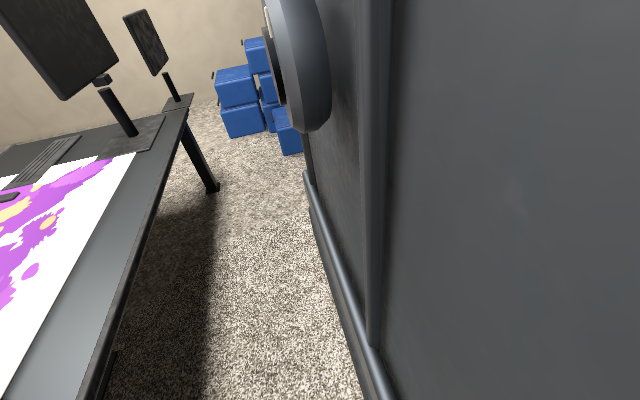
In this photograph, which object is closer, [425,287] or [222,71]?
[425,287]

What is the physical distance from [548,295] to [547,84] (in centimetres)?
11.2

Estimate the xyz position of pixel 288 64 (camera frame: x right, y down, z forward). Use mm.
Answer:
(-38, -165, 326)

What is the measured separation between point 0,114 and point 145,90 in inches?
78.14

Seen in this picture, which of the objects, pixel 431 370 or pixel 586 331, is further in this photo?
pixel 431 370

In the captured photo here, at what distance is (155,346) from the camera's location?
148.4cm

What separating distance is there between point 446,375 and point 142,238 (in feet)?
3.67

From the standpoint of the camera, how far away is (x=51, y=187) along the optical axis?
1412 mm

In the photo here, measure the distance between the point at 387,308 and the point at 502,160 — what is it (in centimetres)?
44.0

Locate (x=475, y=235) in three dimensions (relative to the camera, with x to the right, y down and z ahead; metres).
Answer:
(0.115, 0.026, 0.198)

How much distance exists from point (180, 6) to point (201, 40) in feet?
1.41

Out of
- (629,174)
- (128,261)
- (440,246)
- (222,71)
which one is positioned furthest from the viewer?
(222,71)

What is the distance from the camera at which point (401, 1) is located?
0.21m

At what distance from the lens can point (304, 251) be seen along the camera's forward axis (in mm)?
1837

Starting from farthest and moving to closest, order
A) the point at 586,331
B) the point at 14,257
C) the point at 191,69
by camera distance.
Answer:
the point at 191,69 → the point at 14,257 → the point at 586,331

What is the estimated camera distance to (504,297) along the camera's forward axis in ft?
0.61

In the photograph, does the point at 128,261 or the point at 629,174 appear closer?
the point at 629,174

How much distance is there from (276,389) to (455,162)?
1.44 metres

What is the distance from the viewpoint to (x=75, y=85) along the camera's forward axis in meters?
1.32

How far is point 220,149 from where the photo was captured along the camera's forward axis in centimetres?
308.4

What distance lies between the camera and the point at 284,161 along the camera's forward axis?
2716 millimetres

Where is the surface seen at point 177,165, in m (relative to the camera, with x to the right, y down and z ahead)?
(-1.568, -0.380, 2.940)

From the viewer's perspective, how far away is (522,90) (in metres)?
0.13
